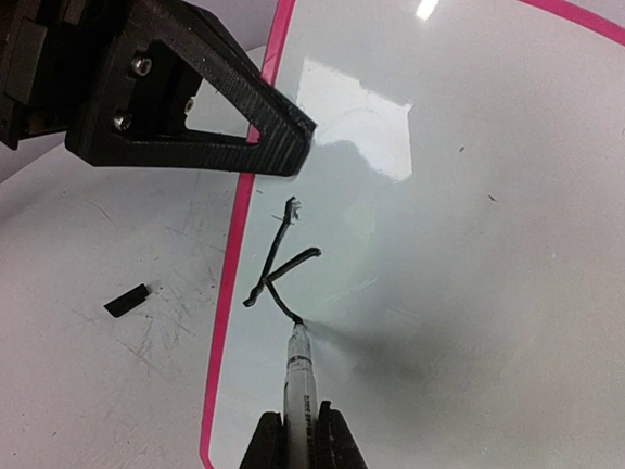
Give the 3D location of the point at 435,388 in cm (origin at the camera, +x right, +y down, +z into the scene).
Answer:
(4.7, 5.8, 13.0)

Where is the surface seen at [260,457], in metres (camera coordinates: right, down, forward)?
(-0.010, 0.047, 0.068)

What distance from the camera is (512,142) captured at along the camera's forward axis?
0.10m

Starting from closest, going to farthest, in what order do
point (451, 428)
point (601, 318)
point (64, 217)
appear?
point (601, 318), point (451, 428), point (64, 217)

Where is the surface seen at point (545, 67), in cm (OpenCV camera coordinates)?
(6.8, -4.8, 8.7)

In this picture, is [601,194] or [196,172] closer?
[601,194]

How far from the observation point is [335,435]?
8.3cm

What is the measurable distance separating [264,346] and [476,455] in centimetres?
10.6

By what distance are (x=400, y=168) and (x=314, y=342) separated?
73 millimetres

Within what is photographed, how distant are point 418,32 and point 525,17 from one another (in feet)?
0.11

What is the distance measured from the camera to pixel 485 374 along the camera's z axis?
121 millimetres

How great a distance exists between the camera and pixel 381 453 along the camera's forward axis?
147mm

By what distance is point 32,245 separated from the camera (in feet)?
1.11

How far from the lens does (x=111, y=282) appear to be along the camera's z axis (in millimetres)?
317

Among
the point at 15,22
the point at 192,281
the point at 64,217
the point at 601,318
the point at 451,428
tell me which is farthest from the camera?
the point at 64,217

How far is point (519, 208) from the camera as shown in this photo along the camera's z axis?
0.336 feet

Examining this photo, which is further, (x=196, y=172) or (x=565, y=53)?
(x=196, y=172)

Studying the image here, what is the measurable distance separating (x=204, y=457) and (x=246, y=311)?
0.396 ft

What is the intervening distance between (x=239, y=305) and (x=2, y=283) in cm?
34.1

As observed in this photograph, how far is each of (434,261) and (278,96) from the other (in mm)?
73

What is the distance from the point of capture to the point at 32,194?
0.39m

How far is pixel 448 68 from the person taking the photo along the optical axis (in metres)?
0.10

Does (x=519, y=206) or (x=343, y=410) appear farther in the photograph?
(x=343, y=410)
